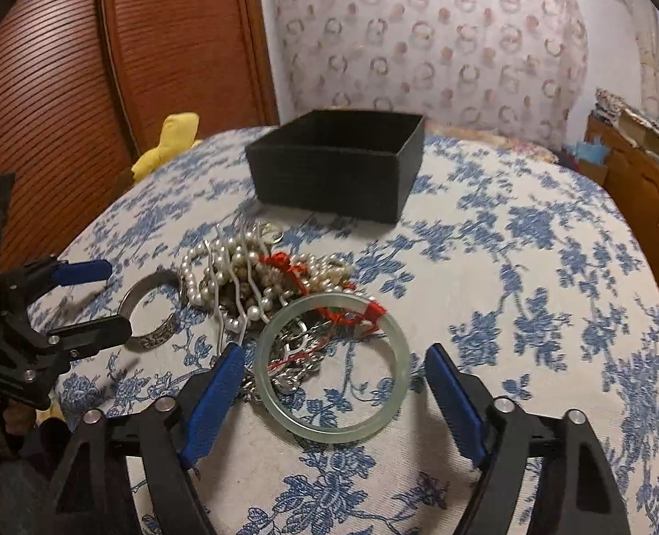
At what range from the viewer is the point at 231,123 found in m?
1.09

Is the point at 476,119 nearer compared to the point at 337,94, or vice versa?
the point at 476,119

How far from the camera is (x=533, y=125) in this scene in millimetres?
1409

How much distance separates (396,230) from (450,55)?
6.603ft

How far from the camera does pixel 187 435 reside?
62mm

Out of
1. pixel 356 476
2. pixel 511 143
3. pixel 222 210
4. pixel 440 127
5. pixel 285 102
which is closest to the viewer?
pixel 356 476

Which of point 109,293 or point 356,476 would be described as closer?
point 356,476

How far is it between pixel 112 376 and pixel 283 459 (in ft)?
0.42

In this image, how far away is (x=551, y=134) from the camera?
1358 mm

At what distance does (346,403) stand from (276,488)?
0.169ft

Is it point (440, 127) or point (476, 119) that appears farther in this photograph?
point (476, 119)

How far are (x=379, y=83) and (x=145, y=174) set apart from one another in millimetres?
1842

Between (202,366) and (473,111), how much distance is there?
2178mm

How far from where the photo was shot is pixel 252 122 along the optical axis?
47.99 inches

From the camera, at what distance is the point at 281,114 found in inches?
83.03

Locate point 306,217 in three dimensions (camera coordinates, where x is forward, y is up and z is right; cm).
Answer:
(22.5, 4.1, -1.9)

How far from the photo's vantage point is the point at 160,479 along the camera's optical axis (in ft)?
0.14

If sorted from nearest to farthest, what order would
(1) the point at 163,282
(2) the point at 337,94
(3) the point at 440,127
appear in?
(1) the point at 163,282, (3) the point at 440,127, (2) the point at 337,94

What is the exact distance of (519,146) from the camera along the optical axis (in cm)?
100.1

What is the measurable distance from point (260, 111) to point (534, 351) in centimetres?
148.1

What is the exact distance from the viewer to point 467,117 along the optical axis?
1643mm

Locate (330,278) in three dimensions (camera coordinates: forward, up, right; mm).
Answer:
(150, -6, 0)

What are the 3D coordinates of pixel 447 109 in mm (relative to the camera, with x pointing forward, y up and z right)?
(1675, 1163, 856)
